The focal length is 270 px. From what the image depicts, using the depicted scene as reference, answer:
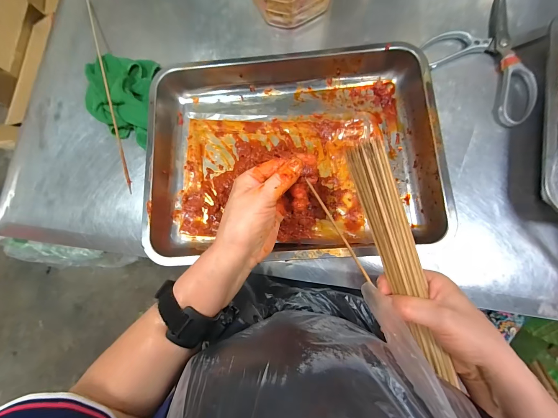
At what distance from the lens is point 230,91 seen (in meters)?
0.424

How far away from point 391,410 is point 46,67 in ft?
2.272

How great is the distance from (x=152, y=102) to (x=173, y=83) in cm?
4.8

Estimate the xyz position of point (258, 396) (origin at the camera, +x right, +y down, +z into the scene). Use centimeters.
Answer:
(-1.3, 11.5, 16.3)

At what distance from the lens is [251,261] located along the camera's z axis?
0.261 metres

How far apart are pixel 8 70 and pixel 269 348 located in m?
1.479

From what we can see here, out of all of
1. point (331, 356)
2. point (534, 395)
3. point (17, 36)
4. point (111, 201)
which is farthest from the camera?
point (17, 36)

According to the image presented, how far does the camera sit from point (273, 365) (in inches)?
7.19

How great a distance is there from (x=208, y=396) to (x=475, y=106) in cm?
48.9

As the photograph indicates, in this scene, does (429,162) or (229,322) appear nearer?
(229,322)

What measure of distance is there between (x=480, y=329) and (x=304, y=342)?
0.152 m

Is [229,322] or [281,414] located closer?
[281,414]

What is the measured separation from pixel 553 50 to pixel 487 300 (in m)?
0.350

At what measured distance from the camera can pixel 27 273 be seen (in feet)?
3.626

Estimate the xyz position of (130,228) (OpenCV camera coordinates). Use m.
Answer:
(-0.222, 0.029, 0.399)

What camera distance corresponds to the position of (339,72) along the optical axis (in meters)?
0.403

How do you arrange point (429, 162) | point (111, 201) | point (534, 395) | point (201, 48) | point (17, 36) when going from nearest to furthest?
point (534, 395)
point (429, 162)
point (111, 201)
point (201, 48)
point (17, 36)

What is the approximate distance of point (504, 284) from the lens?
0.352 m

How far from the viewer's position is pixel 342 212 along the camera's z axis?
0.378 meters

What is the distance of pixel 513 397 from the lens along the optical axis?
0.223m

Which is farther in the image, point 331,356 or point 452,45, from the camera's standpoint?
point 452,45

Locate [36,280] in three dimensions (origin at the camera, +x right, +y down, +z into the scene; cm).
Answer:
(-100.6, 29.7, 110.5)

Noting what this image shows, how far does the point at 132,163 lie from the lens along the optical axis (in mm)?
424
